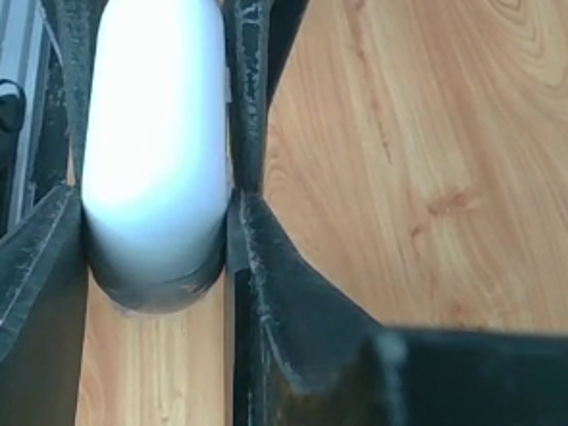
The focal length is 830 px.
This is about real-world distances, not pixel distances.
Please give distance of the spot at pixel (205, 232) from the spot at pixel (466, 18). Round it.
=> 58 centimeters.
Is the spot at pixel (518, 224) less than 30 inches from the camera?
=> Yes.
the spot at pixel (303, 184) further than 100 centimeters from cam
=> No.
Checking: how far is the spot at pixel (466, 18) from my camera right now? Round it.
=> 66 centimeters.
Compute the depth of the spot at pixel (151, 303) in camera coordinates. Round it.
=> 13 centimeters.
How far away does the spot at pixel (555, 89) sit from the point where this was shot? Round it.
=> 61 centimeters.
